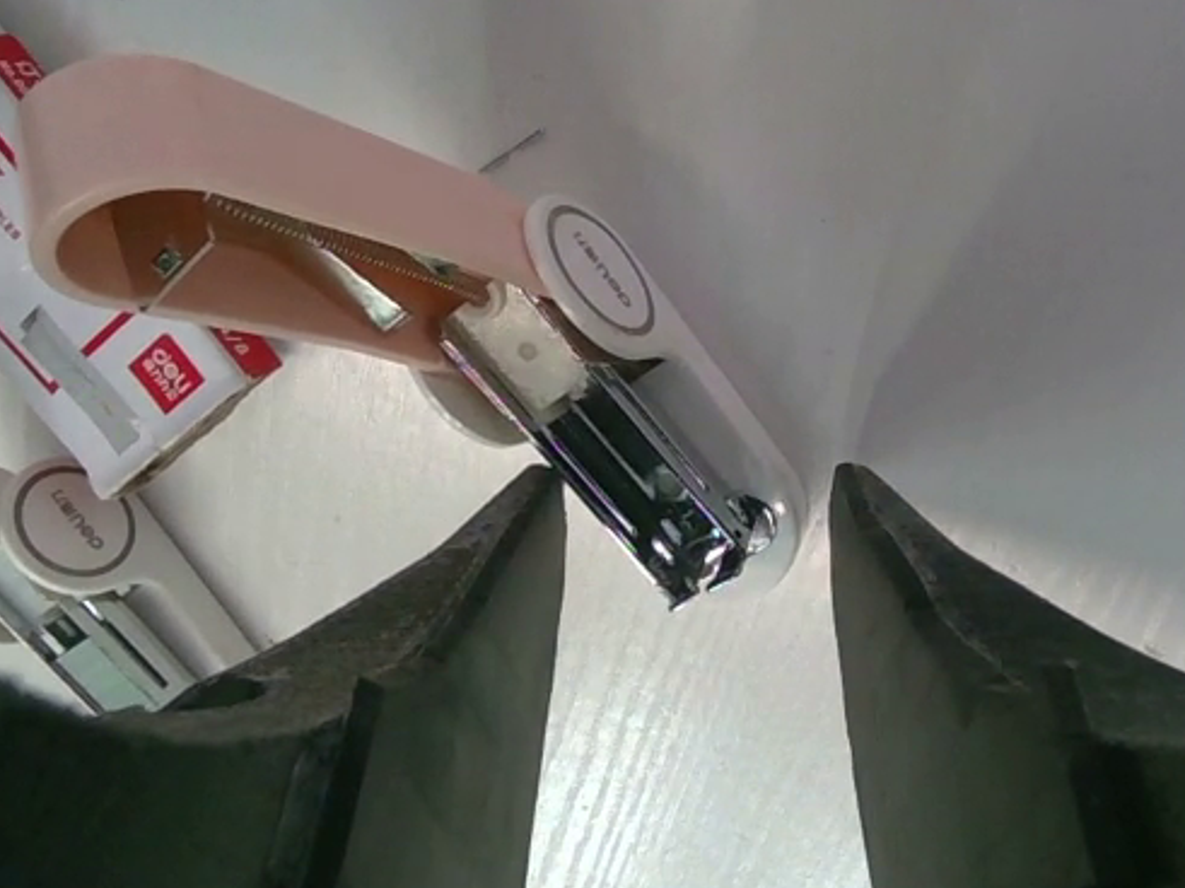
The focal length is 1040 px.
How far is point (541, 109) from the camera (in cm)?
15.0
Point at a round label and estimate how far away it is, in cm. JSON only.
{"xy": [597, 266], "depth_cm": 14.0}
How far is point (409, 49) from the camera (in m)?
0.152
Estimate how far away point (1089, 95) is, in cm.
13.1
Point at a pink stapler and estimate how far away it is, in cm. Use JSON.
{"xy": [539, 317], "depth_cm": 13.7}
